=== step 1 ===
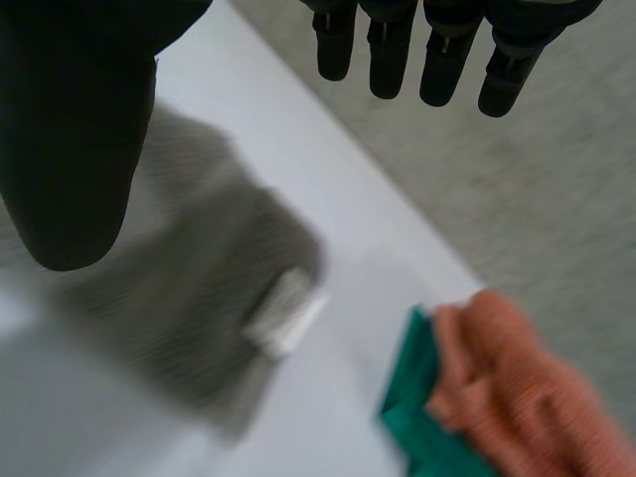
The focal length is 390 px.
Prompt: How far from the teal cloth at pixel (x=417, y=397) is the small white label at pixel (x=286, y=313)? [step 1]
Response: 11.5 centimetres

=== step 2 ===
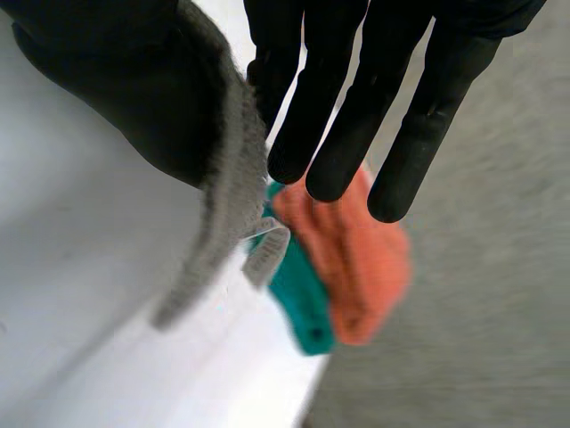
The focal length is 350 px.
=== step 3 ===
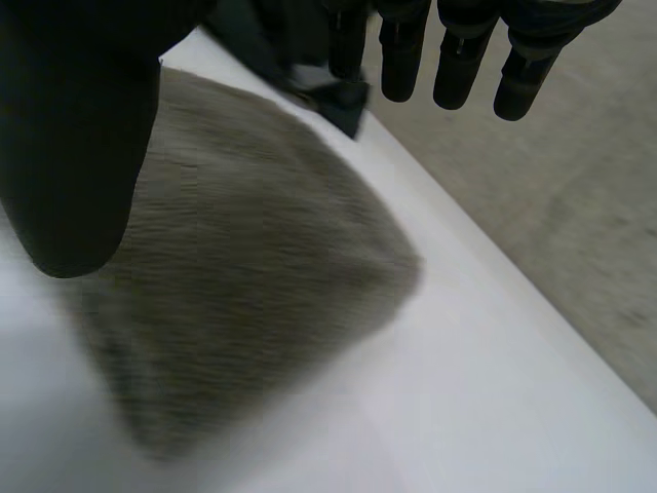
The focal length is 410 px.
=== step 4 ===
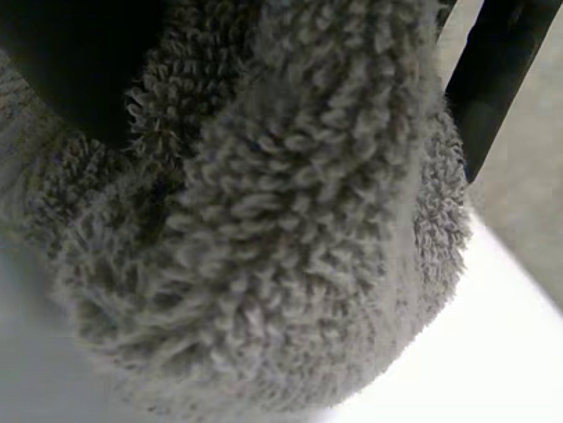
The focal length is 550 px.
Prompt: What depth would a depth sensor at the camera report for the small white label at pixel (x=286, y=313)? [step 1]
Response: 30.0 centimetres

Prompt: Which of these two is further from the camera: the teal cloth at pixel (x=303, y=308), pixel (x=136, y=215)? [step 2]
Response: the teal cloth at pixel (x=303, y=308)

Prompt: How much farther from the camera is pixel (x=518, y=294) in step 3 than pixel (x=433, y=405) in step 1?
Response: 29.3 centimetres

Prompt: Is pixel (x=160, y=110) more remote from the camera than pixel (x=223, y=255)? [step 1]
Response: yes

